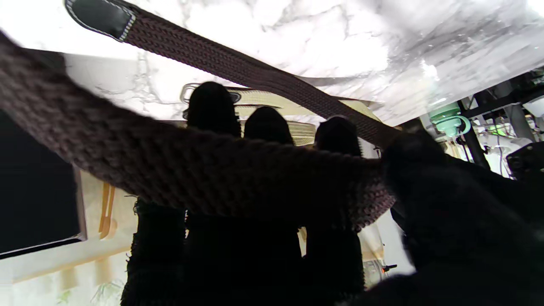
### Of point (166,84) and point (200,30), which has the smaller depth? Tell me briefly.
Point (200,30) sits closer.

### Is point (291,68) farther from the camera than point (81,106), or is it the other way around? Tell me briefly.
Farther: point (291,68)

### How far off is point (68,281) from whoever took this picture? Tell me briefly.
Its depth is about 44.3 cm.

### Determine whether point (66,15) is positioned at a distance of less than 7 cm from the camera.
no

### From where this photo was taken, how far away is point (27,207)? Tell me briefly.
It's 14.2 cm away.

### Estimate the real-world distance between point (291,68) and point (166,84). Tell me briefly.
Around 15.2 cm.

